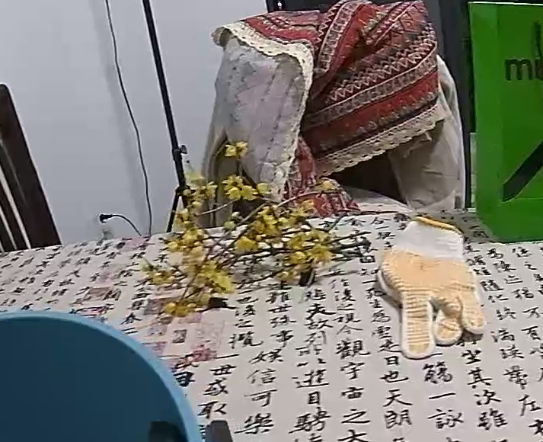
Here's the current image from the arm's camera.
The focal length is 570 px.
The range from the camera to the point at (142, 91) is 184.6 centimetres.
In this image, the depth of the point at (367, 210) is roughly 119.3 centimetres.
The range from the camera to the point at (86, 73) is 180.7 centimetres.
The camera sees the point at (285, 401) at a depth of 42.6 centimetres.
The point at (87, 367) lies at roughly 17.0 centimetres from the camera.
